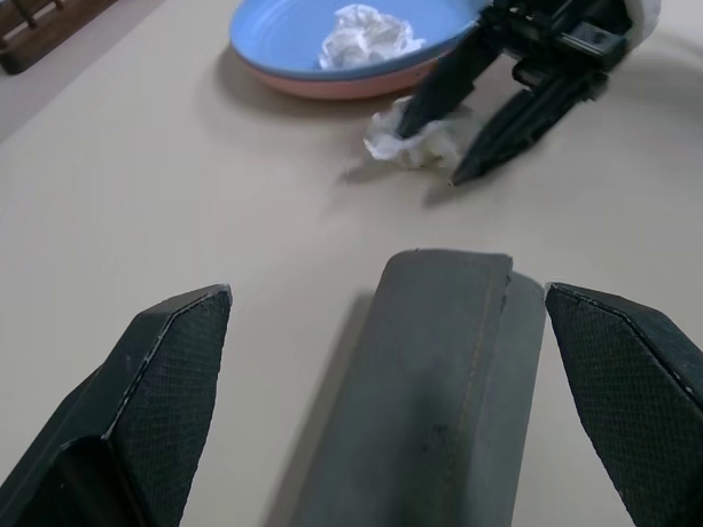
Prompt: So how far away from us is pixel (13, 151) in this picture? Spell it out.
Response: Thirty-four centimetres.

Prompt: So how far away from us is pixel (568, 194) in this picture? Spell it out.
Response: Twenty-two centimetres.

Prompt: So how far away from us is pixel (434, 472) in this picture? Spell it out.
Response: Thirteen centimetres.

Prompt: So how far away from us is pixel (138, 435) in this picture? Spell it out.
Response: Six centimetres.

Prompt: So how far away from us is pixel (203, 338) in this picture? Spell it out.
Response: Nine centimetres.

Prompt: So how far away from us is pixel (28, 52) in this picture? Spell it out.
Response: Forty-three centimetres.

